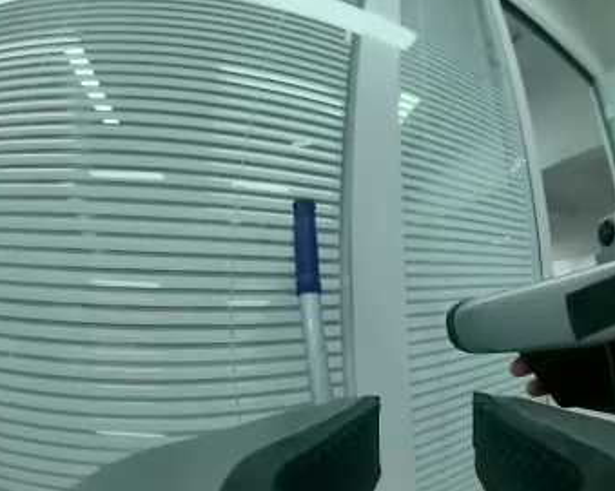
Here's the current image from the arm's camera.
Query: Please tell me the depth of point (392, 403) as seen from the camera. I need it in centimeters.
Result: Looks like 39.0 centimeters.
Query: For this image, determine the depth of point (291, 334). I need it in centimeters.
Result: 39.5 centimeters from the camera.
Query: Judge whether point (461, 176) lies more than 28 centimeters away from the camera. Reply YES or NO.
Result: YES
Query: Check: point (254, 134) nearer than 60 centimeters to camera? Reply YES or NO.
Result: YES
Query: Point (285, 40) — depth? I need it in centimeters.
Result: Somewhere near 49.2 centimeters.
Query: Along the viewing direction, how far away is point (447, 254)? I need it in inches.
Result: 18.4 inches or so.
